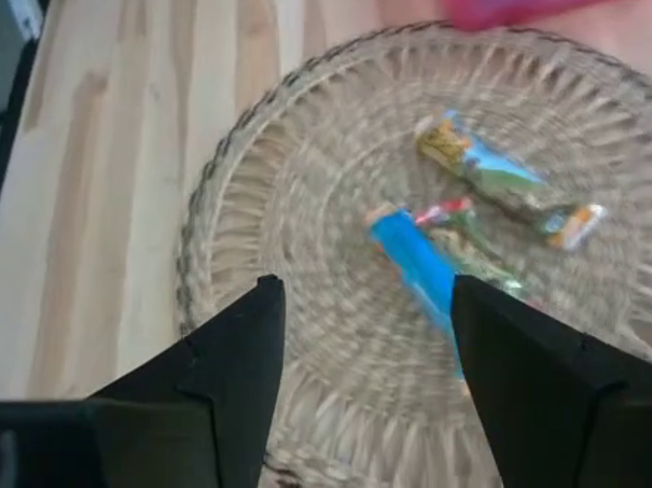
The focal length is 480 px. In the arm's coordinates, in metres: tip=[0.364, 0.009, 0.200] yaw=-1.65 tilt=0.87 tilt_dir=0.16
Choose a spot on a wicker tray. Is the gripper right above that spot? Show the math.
Wicker tray: pixel (376, 426)
Going straight down, the gripper lands at: (443, 401)
Gap right in the picture ~ -0.040 m
Gap up in the picture ~ -0.013 m
Picture right, in the arm's axes = (cos(yaw), sin(yaw)) = (cos(-1.65), sin(-1.65)) = (-0.079, -0.997)
Picture up, in the arm's axes = (-sin(yaw), cos(yaw)) = (0.997, -0.079)
Move = gap right * picture right + gap up * picture up = -0.040 * (-0.079, -0.997) + (-0.013) * (0.997, -0.079) = (-0.010, 0.041) m
Goal = tip + move = (0.364, 0.009) + (-0.010, 0.041) = (0.354, 0.050) m
Length of the move = sqrt((-0.010)**2 + 0.041**2) = 0.042 m
Lined up (within 0.02 m)? 0.042 >= 0.02, so no
